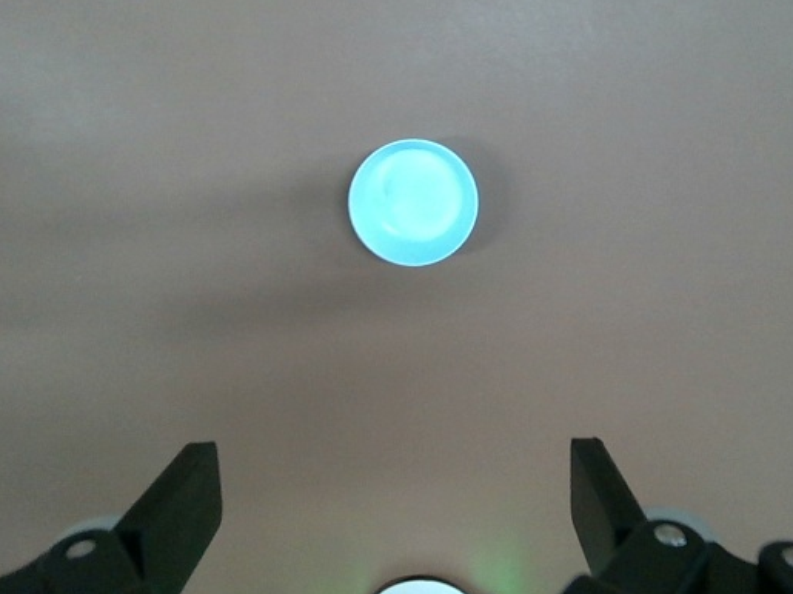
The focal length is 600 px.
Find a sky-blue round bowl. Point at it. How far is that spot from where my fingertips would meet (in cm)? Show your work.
Where the fingertips would meet: pixel (395, 450), depth ≈ 16.4 cm
Sky-blue round bowl: pixel (414, 200), depth ≈ 58.1 cm
Ahead = object depth - fingertip depth = 58.1 - 16.4 = 41.7 cm
Right of the fingertips ≈ -0.9 cm
Down from the fingertips ≈ -9.1 cm
Straight-line distance = √(ahead² + right² + down²) = √(41.7² + (-0.9)² + (-9.1)²) = 42.7 cm
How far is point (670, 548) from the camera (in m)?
0.10
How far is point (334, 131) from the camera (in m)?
0.58
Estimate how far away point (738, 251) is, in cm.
60.5
